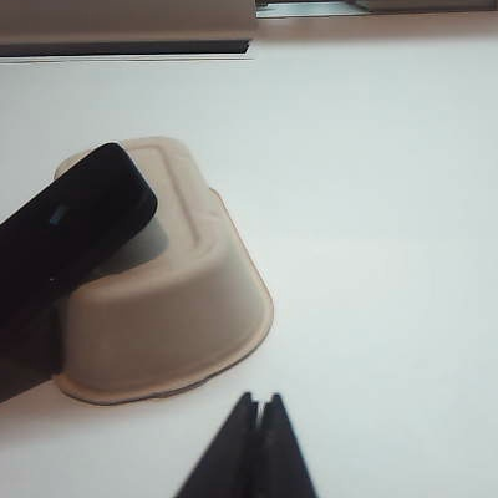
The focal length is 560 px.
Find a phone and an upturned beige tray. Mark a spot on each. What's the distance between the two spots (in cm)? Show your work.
Phone: at (30, 262), depth ≈ 27.2 cm
Upturned beige tray: at (179, 299), depth ≈ 26.4 cm
Gap across the image ≈ 7.5 cm
Depth gap = 27.2 − 26.4 = 0.8 cm
Distance = √(gap across the image² + depth gap²) = √(7.5² + 0.8²) = 7.5 cm
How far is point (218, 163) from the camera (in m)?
0.448
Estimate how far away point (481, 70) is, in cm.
58.0
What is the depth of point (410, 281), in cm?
32.4
